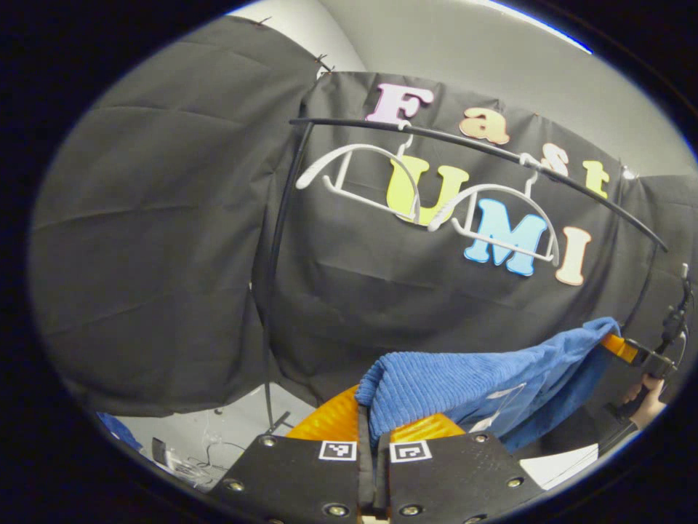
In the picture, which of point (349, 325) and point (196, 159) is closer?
point (196, 159)

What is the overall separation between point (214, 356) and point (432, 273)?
45.02 inches

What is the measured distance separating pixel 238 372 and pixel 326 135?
1492 mm

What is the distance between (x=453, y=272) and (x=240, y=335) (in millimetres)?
1105

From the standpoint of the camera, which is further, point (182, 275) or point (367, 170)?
point (367, 170)

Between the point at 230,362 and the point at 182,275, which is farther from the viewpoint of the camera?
the point at 230,362

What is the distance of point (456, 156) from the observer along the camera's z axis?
0.895 m

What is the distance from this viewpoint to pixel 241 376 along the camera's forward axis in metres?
1.085

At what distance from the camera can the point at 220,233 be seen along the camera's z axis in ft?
2.912

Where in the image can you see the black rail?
(489, 150)

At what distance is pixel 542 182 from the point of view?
31.50 inches

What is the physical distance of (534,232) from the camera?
857mm

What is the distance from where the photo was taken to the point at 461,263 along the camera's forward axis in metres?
0.930

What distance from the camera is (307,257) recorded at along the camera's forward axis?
3.445ft

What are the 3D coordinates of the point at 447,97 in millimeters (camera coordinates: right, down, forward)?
(486, -994, 843)

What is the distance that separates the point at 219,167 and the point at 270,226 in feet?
1.352

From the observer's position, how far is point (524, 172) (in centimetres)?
82.3

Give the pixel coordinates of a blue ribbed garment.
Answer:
[461,386]

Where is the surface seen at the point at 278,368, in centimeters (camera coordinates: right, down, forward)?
(-47.3, 77.8, 131.7)
